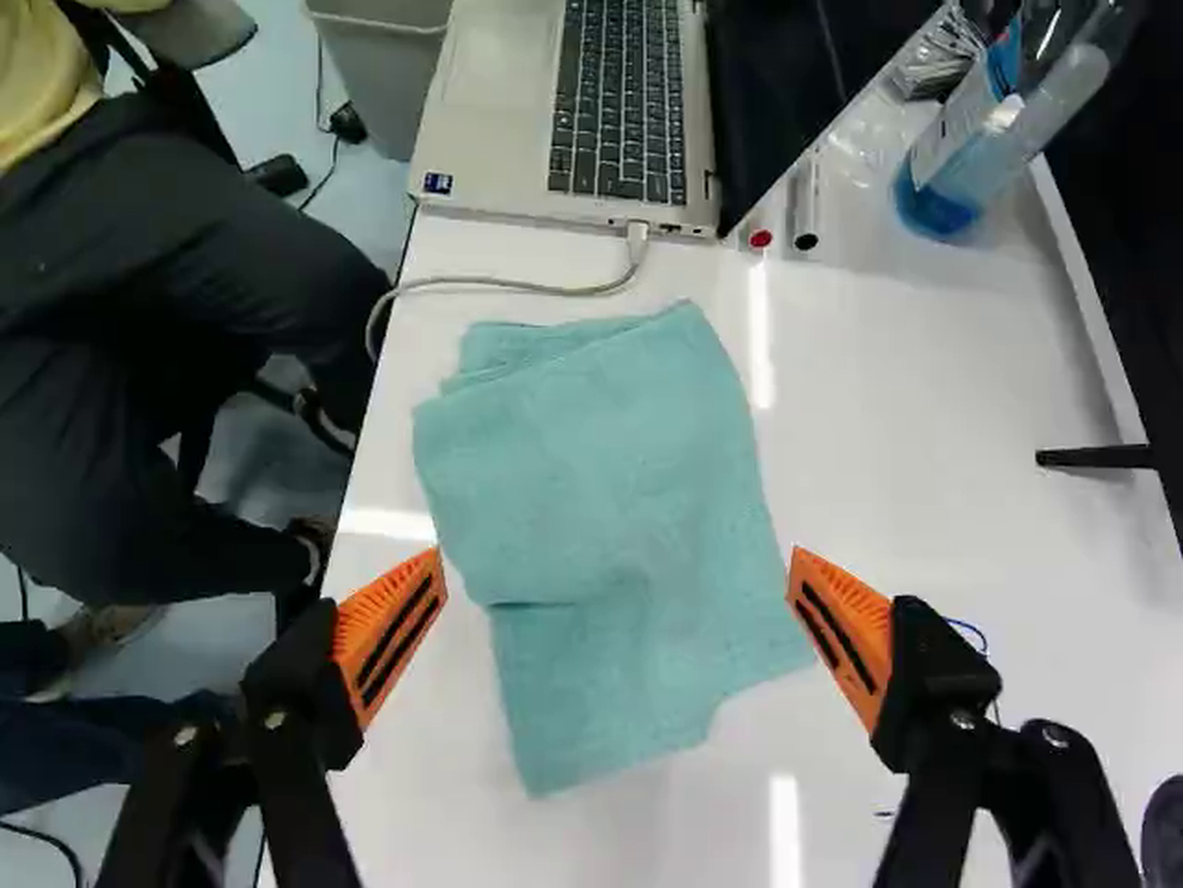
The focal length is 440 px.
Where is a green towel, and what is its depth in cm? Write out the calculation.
Position in the image: (603, 537)
Opposite edges: (545, 326), (685, 747)
Size in the image = sqrt((685 - 545)^2 + (747 - 326)^2) = 444 px
Actual size: about 23.9 cm
Distance = focal length * actual size / size in the image = 440 * 23.9 / 444 = 23.7 cm
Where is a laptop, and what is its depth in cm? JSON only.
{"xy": [592, 100], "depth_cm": 35.0}
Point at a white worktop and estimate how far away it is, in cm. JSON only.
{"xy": [925, 465], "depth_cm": 29.4}
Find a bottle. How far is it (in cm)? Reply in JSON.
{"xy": [989, 113], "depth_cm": 28.6}
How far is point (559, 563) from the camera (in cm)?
21.3
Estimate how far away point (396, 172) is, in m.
1.273
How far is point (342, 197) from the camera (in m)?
1.231
